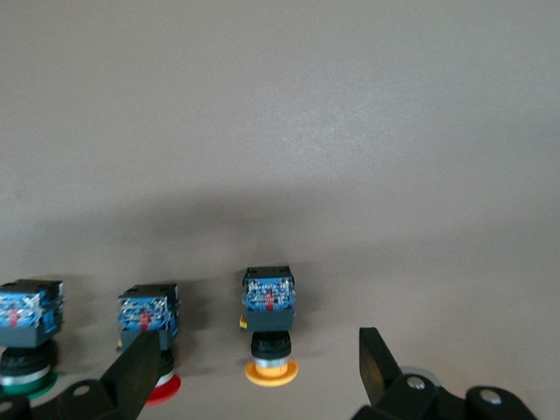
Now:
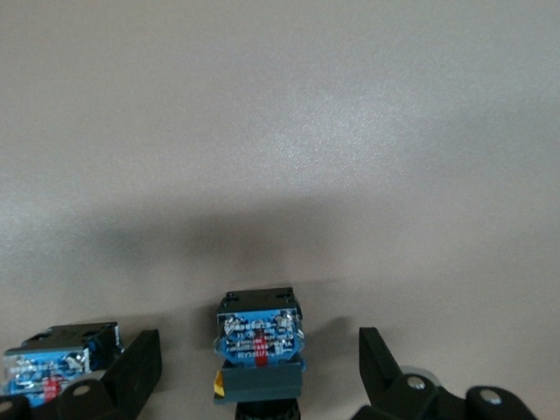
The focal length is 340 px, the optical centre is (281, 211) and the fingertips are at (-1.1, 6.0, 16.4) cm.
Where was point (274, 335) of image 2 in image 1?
[278, 293]
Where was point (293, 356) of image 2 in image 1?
[288, 306]
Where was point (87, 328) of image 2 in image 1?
[159, 286]
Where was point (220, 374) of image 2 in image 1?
[243, 315]
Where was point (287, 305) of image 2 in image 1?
[286, 276]
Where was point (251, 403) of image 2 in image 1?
[262, 333]
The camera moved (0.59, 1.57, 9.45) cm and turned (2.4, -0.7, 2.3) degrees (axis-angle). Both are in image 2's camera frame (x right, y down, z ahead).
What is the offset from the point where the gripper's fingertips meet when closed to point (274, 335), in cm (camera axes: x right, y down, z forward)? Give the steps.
In image 1: (278, 293)
Lens distortion: small
With the camera's turn undone = (278, 293) rotated by (-2.4, 0.7, -2.3) degrees = (286, 308)
Disparity in y = 308 - 335 = -27 px
Pixels from centre = 308 - 211 = 97 px
Depth = (focal length × move down - pixels from centre × move ahead) / disparity = (340 × 1.57 - 97 × 9.45) / (-27) = (533.8 - 916.65) / (-27) = -382.85 / (-27) = 14.2 cm
Right of the camera = (x - centre x) × depth / focal length = (274 - 281) × 14.2 / 340 = -0.3 cm
Down from the camera = (y - centre y) × depth / focal length = (335 - 211) × 14.2 / 340 = 5.2 cm
Offset = (right, down, depth) - fingertips = (-0.3, 5.2, 14.2) - (-1.1, 6.0, 16.4) = (0.8, -0.8, -2.2) cm
Between the fingers? yes
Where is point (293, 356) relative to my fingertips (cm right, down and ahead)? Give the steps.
In image 1: (288, 306)
Lens distortion: small
With the camera's turn undone = (288, 306) rotated by (-2.4, 0.7, -2.3) degrees = (296, 321)
Disparity in y = 321 - 356 = -35 px
Pixels from centre = 321 - 211 = 110 px
Depth = (focal length × move down - pixels from centre × move ahead) / disparity = (340 × 1.57 - 110 × 9.45) / (-35) = (533.8 - 1039.5) / (-35) = -505.7 / (-35) = 14.4 cm
Right of the camera = (x - centre x) × depth / focal length = (293 - 281) × 14.4 / 340 = 0.5 cm
Down from the camera = (y - centre y) × depth / focal length = (356 - 211) × 14.4 / 340 = 6.1 cm
Offset = (right, down, depth) - fingertips = (0.5, 6.1, 14.4) - (-1.1, 6.0, 16.4) = (1.6, 0.1, -2.0) cm
Between the fingers? yes
